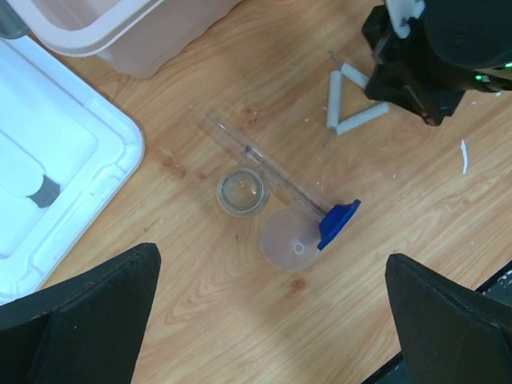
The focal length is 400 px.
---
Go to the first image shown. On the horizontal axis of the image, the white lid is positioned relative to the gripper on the left.
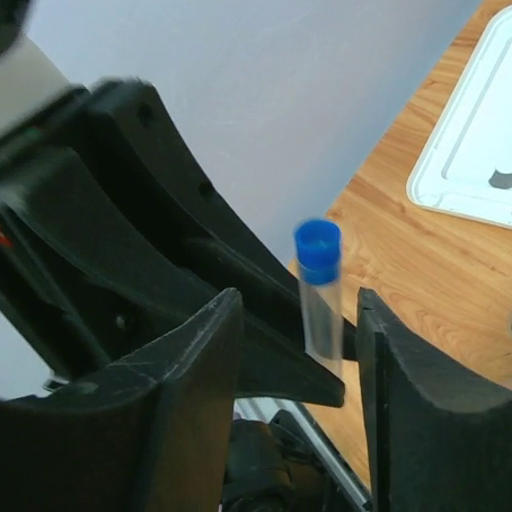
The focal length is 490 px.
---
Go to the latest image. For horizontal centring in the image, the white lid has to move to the left.
